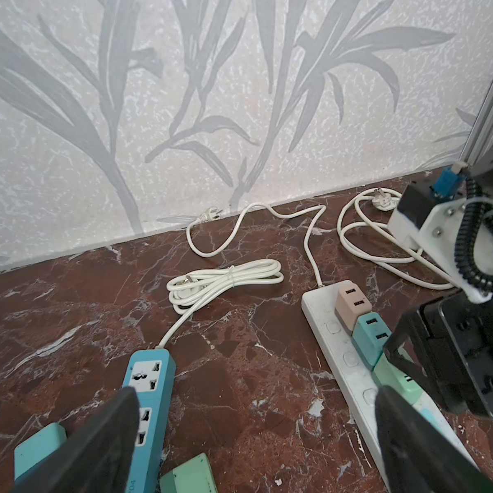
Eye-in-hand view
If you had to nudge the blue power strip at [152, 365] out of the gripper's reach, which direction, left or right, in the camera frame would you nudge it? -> left
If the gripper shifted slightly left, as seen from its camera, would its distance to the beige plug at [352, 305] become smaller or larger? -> larger
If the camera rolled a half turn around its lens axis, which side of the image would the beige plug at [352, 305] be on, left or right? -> left
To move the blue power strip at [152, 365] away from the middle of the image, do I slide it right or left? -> left
